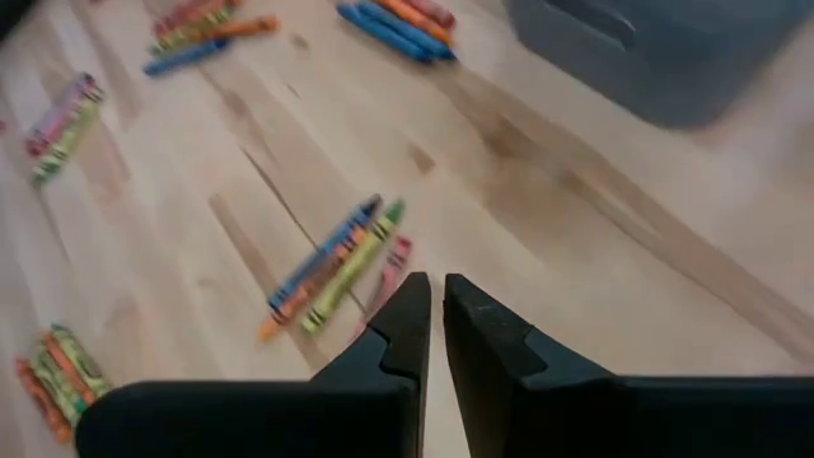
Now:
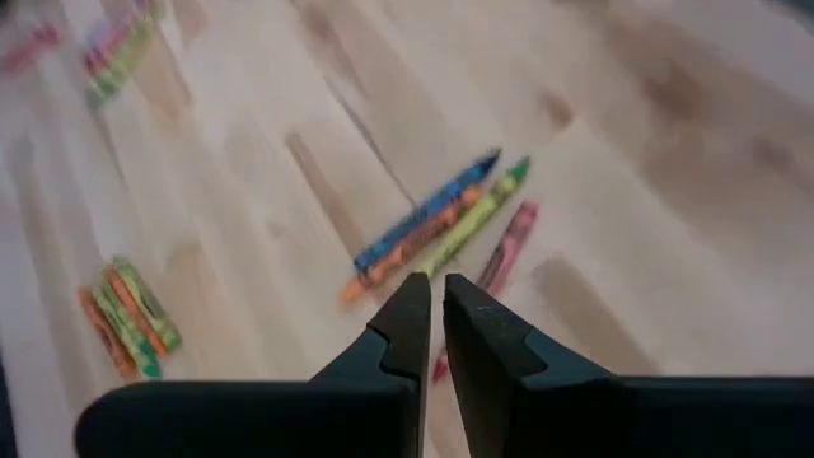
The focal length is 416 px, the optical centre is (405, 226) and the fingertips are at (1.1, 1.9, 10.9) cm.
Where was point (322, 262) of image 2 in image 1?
[243, 306]
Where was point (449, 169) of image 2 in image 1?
[341, 215]
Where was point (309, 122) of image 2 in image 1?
[229, 185]
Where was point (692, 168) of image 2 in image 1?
[521, 197]
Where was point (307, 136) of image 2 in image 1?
[226, 196]
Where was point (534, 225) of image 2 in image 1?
[410, 255]
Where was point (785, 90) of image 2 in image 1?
[577, 135]
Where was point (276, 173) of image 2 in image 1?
[202, 232]
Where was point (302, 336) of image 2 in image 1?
[226, 374]
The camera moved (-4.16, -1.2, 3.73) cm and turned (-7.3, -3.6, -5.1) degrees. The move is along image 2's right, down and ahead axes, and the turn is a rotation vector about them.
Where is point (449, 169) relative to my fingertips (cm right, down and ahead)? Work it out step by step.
Match in image 1: (341, 215)
Lens distortion: small
Corrected for the turn = (341, 215) rotated by (7.3, 3.6, 5.1) degrees = (371, 157)
Disparity in x = 371 − 449 = -78 px
Pixels from centre = 371 − 405 = -34 px
Depth = (focal length × move right − pixels from centre × move ahead) / disparity = (416 × (-4.16) − (-34) × 3.73) / (-78) = (-1730.56 − (-126.82)) / (-78) = -1603.74 / (-78) = 20.6 cm
Right of the camera = (x − centre x) × depth / focal length = (449 − 405) × 20.6 / 416 = 2.2 cm
Down from the camera = (y − centre y) × depth / focal length = (169 − 226) × 20.6 / 416 = -2.8 cm
Offset = (right, down, depth) − fingertips = (2.2, -2.8, 20.6) − (1.1, 1.9, 10.9) = (1.1, -4.7, 9.7) cm
If I closed now, would that point be between the fingertips? no
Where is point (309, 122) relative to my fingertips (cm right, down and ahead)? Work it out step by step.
Match in image 1: (229, 185)
Lens distortion: small
Corrected for the turn = (229, 185) rotated by (7.3, 3.6, 5.1) degrees = (262, 118)
Disparity in x = 262 − 309 = -47 px
Pixels from centre = 262 − 405 = -143 px
Depth = (focal length × move right − pixels from centre × move ahead) / disparity = (416 × (-4.16) − (-143) × 3.73) / (-47) = (-1730.56 − (-533.39)) / (-47) = -1197.17 / (-47) = 25.5 cm
Right of the camera = (x − centre x) × depth / focal length = (309 − 405) × 25.5 / 416 = -5.9 cm
Down from the camera = (y − centre y) × depth / focal length = (122 − 226) × 25.5 / 416 = -6.4 cm
Offset = (right, down, depth) − fingertips = (-5.9, -6.4, 25.5) − (1.1, 1.9, 10.9) = (-7.0, -8.3, 14.6) cm
If I closed now, would that point be between the fingertips? no
